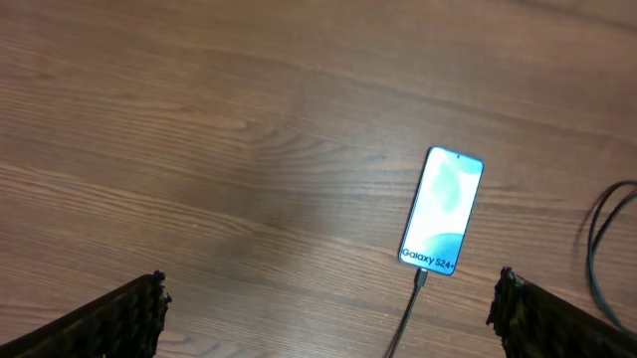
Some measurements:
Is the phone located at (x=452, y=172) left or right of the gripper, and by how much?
Right 174 mm
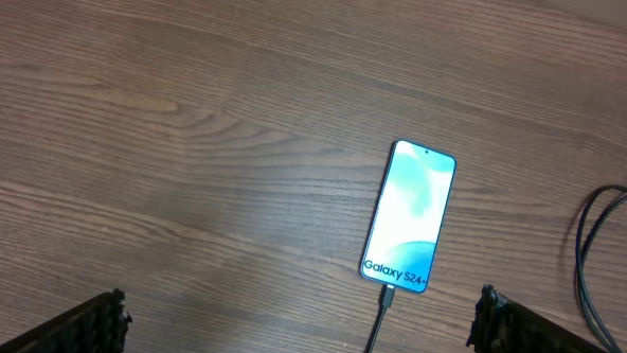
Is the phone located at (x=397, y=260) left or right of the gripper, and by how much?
Right 116 mm
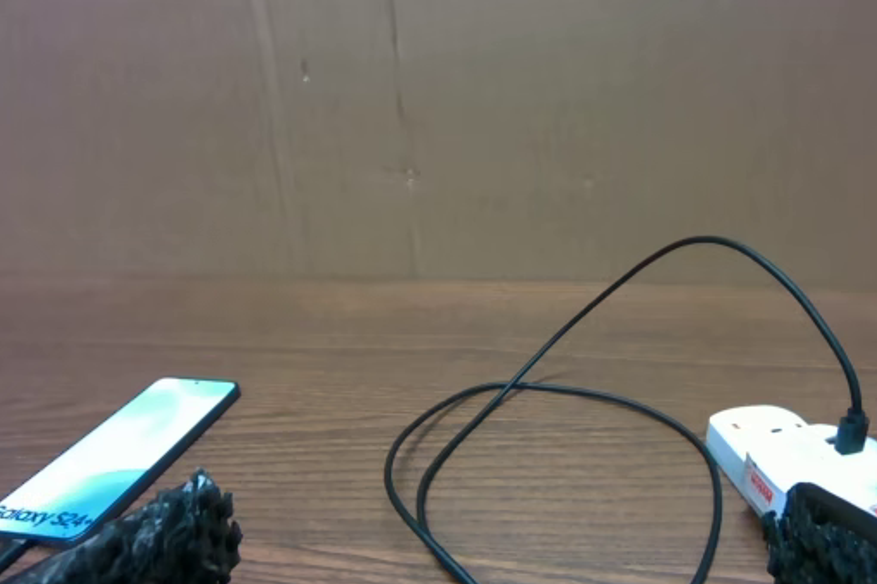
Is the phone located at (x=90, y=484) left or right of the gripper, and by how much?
Left 265 mm
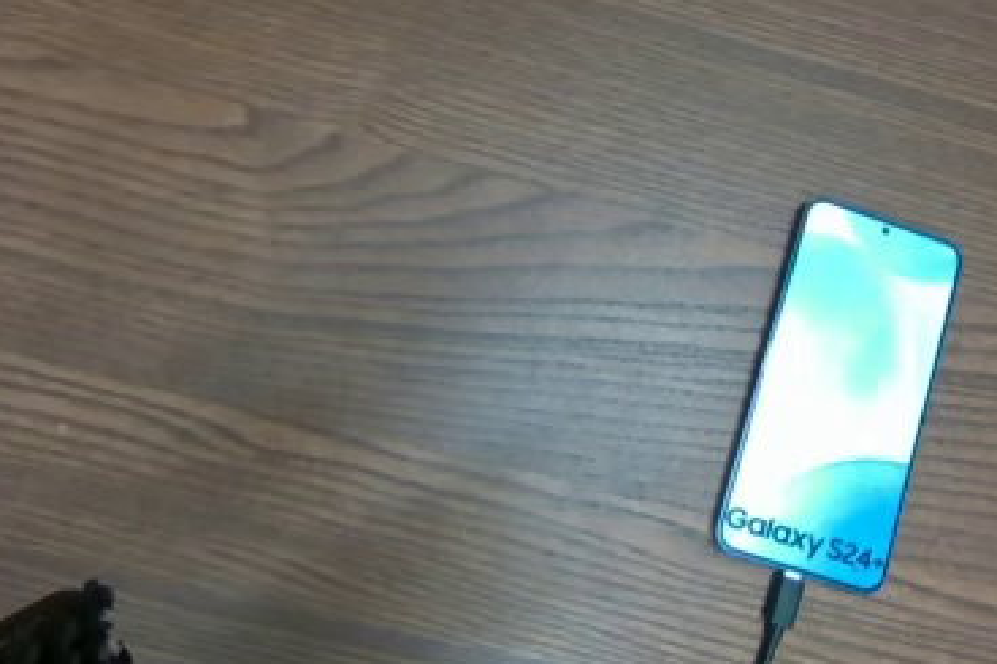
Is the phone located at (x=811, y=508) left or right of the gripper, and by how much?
Right 116 mm
